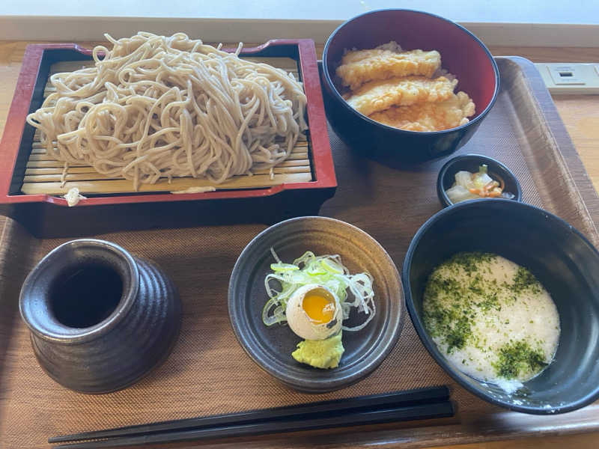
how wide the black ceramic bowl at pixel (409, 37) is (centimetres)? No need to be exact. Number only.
11

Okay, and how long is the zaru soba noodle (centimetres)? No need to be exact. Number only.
18

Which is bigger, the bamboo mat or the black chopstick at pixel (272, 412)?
black chopstick

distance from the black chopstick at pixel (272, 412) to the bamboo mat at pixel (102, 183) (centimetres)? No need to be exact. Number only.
17

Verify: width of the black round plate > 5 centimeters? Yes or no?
Yes

